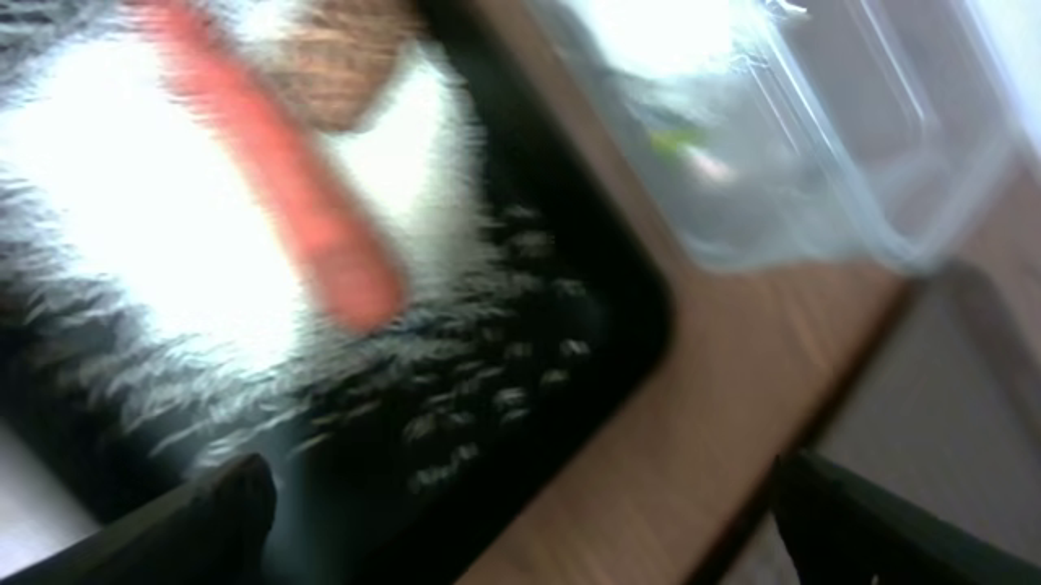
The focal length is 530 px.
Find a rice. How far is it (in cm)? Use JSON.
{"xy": [129, 229], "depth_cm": 16.7}
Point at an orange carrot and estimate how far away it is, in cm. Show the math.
Pixel: (277, 179)
Edge pixels: (242, 175), (304, 133)
Size in pixels = sqrt((304 - 242)^2 + (175 - 133)^2) = 75 px
Real size ≈ 2.4 cm
Depth = focal length * real size / size in pixels = 530 * 2.4 / 75 = 17.0 cm
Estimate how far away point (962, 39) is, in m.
0.408
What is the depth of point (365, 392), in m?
0.190
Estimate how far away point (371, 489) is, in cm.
18.7
